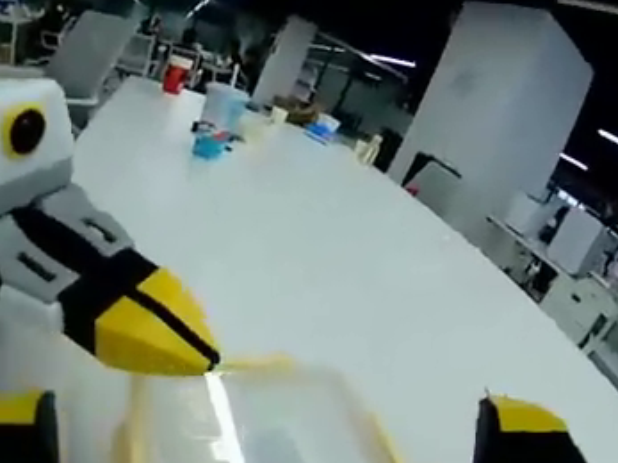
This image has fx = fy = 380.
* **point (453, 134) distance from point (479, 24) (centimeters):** 113.6
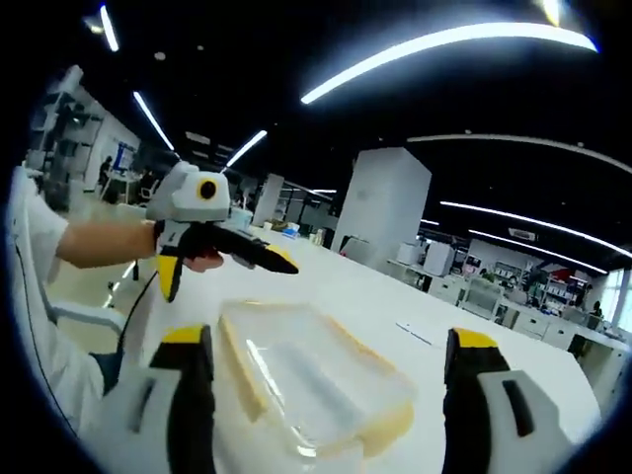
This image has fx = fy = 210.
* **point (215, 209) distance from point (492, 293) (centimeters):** 235.9
